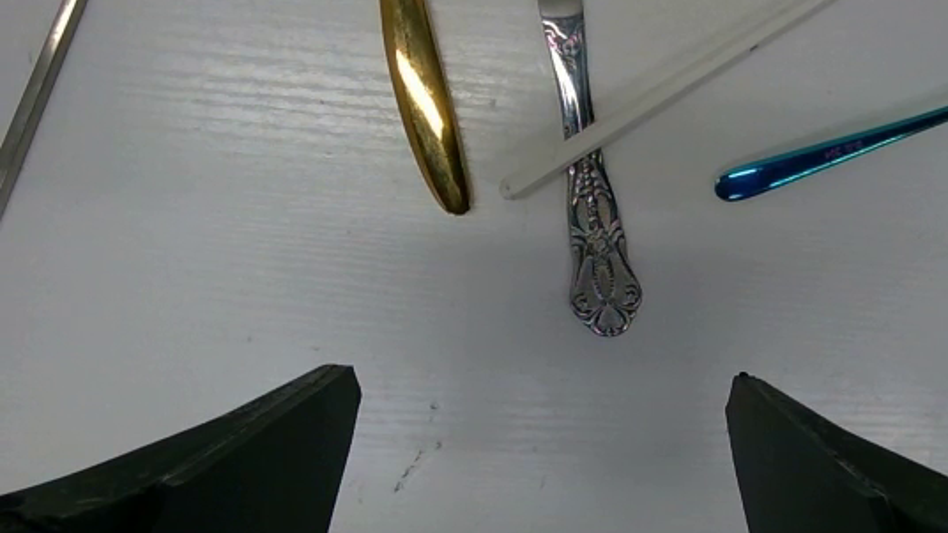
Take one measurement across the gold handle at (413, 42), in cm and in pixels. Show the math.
True span ~ 1.7 cm
Opposite edges: (385, 50), (435, 37)
Span in the image = sqrt((435 - 385)**2 + (50 - 37)**2) = 52 px
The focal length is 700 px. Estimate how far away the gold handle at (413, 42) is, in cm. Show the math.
Distance = focal length * true span / span in the image = 700 * 1.7 / 52 = 22.9 cm
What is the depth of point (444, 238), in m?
0.249
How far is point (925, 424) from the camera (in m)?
0.278
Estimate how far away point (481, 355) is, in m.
0.260
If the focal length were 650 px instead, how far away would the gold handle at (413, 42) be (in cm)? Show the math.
Distance = focal length * true span / span in the image = 650 * 1.7 / 52 = 21.2 cm
